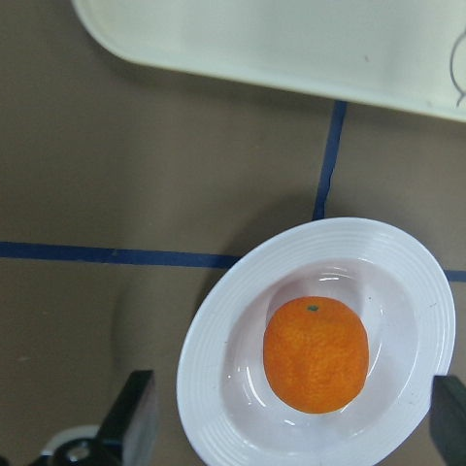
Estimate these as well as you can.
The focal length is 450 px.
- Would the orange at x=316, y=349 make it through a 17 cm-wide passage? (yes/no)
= yes
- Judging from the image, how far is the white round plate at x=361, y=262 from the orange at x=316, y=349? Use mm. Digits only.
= 75
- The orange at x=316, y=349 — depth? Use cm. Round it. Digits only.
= 29
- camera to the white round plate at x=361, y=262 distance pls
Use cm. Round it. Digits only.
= 32
